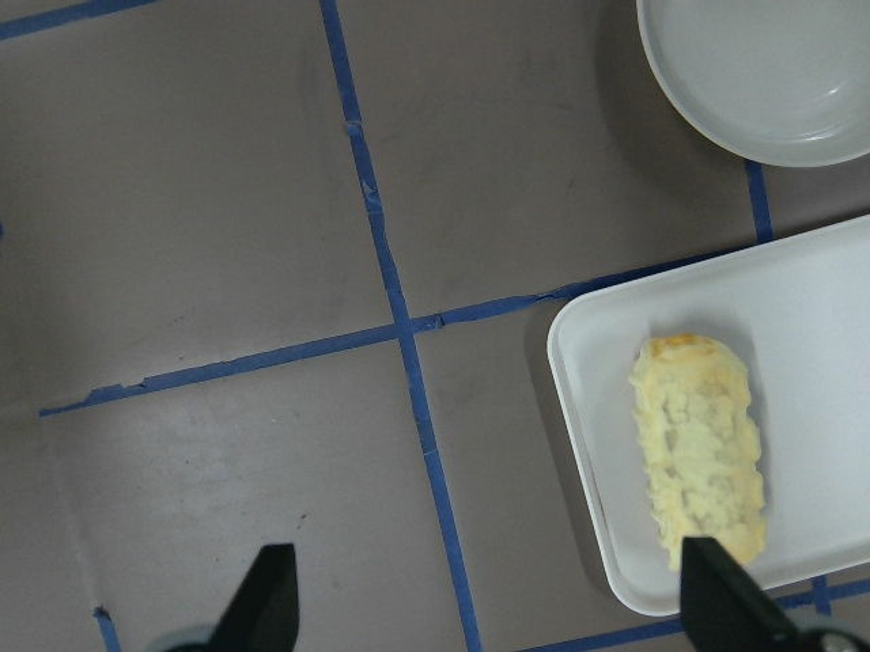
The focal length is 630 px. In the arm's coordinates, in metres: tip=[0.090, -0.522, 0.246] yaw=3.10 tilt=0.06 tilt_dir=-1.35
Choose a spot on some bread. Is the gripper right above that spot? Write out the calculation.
Bread: pixel (696, 428)
Where the gripper would land: (464, 394)
Error right in the image: about 0.135 m
Error up in the image: about -0.016 m
Image right, in the arm's axes = (cos(yaw), sin(yaw)) = (cos(3.10), sin(3.10)) = (-0.999, 0.042)
Image up, in the arm's axes = (-sin(yaw), cos(yaw)) = (-0.042, -0.999)
Move = error right * image right + error up * image up = 0.135 * (-0.999, 0.042) + (-0.016) * (-0.042, -0.999) = (-0.134, 0.022) m
Target = tip + move = (0.090, -0.522) + (-0.134, 0.022) = (-0.044, -0.500) m
Length of the move = sqrt((-0.134)^2 + 0.022^2) = 0.136 m
Lined up (within 0.02 m)? 0.136 >= 0.02, so no
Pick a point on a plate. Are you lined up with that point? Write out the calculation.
Plate: pixel (786, 302)
Where the gripper would land: (464, 394)
Error right in the image: about 0.207 m
Error up in the image: about 0.056 m
Image right, in the arm's axes = (cos(yaw), sin(yaw)) = (cos(3.10), sin(3.10)) = (-0.999, 0.042)
Image up, in the arm's axes = (-sin(yaw), cos(yaw)) = (-0.042, -0.999)
Move = error right * image right + error up * image up = 0.207 * (-0.999, 0.042) + 0.056 * (-0.042, -0.999) = (-0.209, -0.047) m
Target = tip + move = (0.090, -0.522) + (-0.209, -0.047) = (-0.119, -0.569) m
Length of the move = sqrt((-0.209)^2 + (-0.047)^2) = 0.214 m
Lined up (within 0.02 m)? 0.214 >= 0.02, so no
